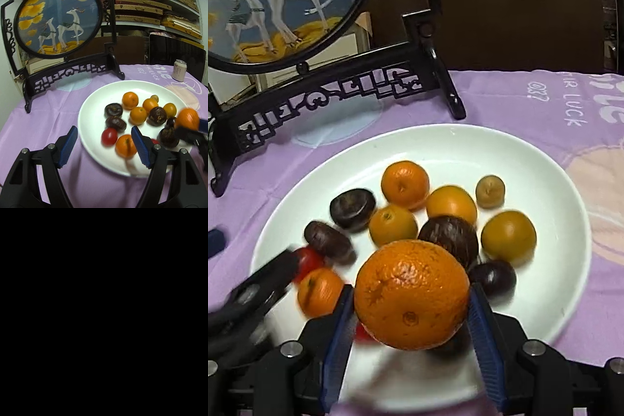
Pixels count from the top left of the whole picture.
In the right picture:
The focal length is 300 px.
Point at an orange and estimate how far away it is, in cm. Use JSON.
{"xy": [412, 300], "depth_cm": 10.1}
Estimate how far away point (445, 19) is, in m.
0.878
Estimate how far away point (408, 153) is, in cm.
29.7
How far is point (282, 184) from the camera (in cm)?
35.5
